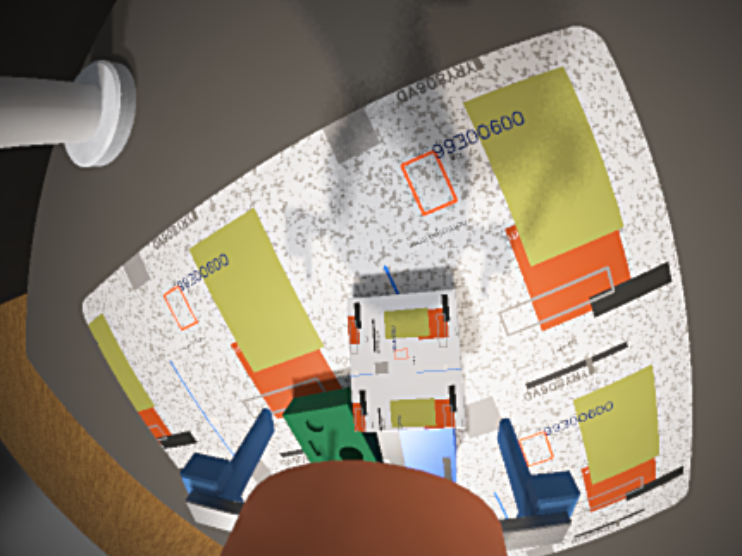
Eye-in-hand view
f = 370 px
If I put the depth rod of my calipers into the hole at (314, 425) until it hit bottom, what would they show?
Roughly 0.3 centimeters.
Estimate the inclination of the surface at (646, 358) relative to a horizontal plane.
Roughly 0 deg.
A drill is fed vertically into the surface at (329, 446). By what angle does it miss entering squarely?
Roughly 1 deg.
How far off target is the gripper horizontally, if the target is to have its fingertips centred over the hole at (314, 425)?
Roughly 8.5 centimeters.
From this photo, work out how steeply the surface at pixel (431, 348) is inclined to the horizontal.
Roughly 27 deg.
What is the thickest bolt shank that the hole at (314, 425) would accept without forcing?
Roughly 1.3 centimeters.
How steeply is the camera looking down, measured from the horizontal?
Roughly 70 deg.
